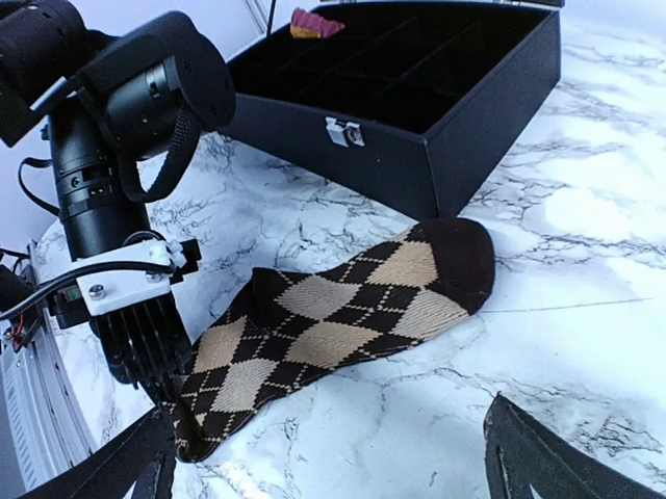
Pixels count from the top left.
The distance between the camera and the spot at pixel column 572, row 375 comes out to 5.7 in.
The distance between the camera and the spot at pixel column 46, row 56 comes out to 5.1 in.
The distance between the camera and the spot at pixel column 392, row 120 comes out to 11.0 in.
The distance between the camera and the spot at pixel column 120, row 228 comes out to 7.1 in.
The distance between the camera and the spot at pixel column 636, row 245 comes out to 6.6 in.
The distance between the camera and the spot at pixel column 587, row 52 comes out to 11.9 in.
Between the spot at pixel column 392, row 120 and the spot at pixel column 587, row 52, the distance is 11.3 in.
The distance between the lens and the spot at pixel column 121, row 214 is 7.2 in.
